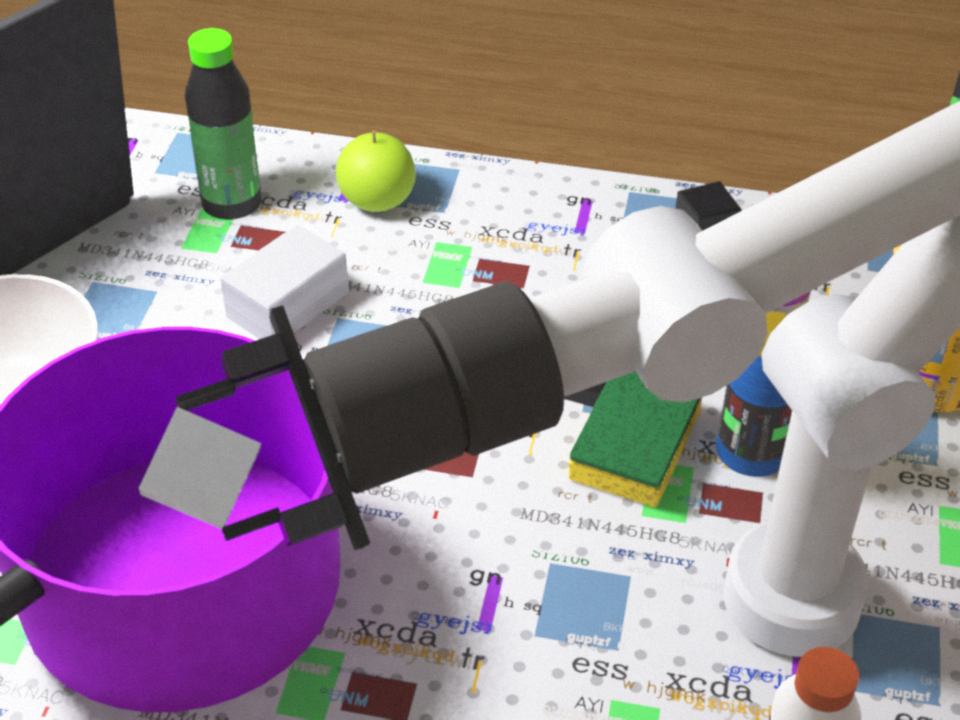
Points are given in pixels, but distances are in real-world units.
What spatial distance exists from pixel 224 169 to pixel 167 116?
15.6 centimetres

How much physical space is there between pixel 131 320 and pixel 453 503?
28.6 cm

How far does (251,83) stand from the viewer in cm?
241.2

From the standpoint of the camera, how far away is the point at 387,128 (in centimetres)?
233.3

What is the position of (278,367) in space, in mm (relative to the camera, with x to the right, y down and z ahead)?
(-87, 3, 671)

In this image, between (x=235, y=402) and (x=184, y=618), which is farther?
(x=235, y=402)

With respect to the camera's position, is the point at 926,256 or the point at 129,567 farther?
the point at 129,567

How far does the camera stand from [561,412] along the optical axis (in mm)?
681

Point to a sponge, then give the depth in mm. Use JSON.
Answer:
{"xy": [632, 441], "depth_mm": 994}

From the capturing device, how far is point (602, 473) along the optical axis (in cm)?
98.5

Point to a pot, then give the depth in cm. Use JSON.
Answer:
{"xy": [134, 541], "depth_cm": 96.1}

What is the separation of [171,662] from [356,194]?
1.435 ft

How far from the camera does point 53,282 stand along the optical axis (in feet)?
3.451

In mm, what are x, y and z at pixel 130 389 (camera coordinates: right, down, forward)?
(-216, 18, 961)

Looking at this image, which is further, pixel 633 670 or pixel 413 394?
pixel 633 670

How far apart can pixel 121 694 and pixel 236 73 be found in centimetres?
46.5

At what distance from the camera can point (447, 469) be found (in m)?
1.010

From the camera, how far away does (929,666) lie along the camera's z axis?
0.905 meters

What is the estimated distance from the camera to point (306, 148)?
1.249m
